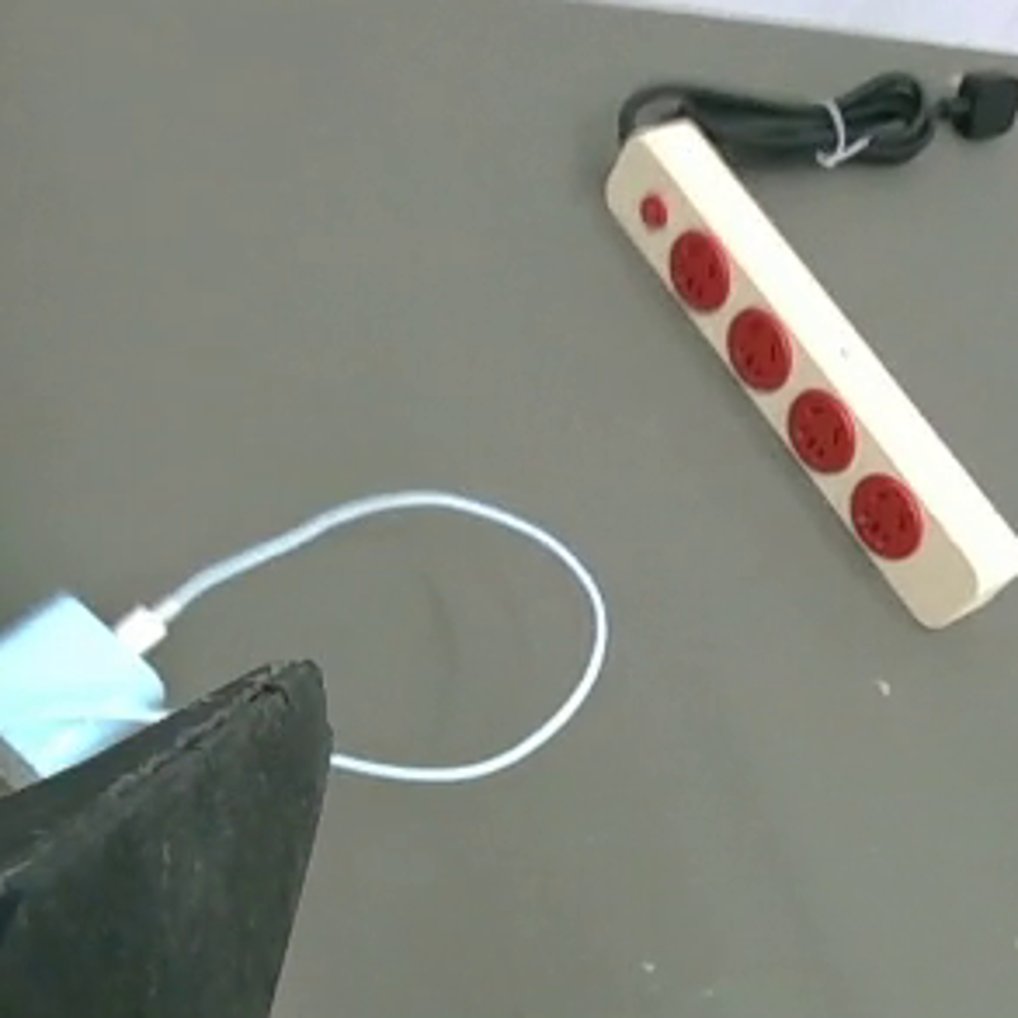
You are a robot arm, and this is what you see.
Looking at the gripper camera image, is the pink power strip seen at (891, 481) wider than 4.1 inches? (yes/no) -> No
Left or right: in which direction does the pink power strip need to move to be horizontally centred, with the camera kept still? -> Left
